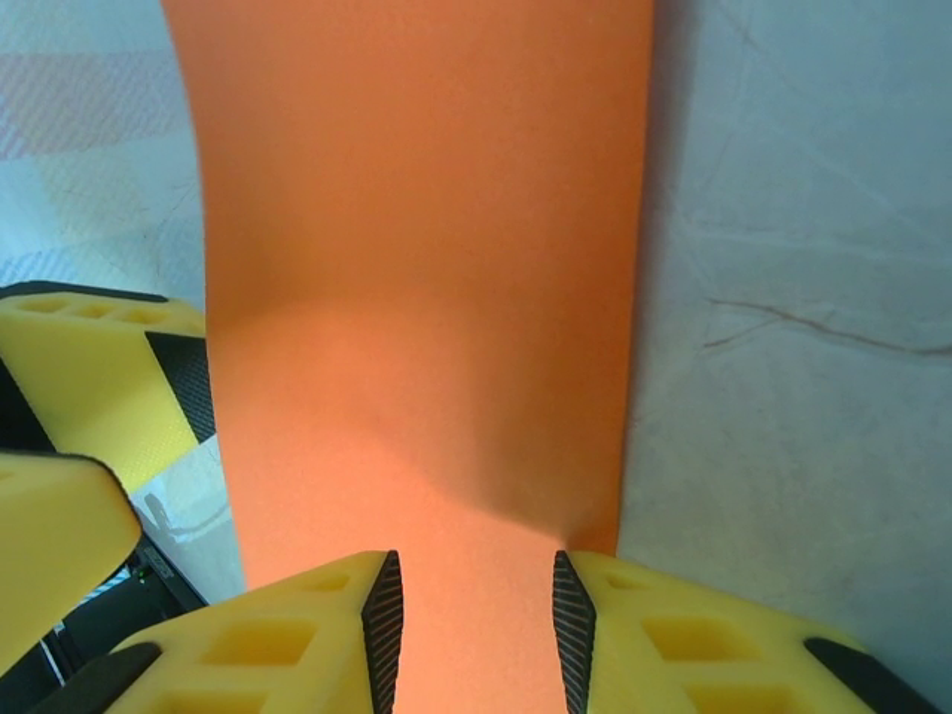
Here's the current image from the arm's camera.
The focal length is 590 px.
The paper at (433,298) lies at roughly 87 mm from the camera.
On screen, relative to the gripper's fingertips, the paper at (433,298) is higher.
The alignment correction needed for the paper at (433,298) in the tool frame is 7 mm left and 42 mm up.
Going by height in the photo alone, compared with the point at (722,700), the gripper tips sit higher.
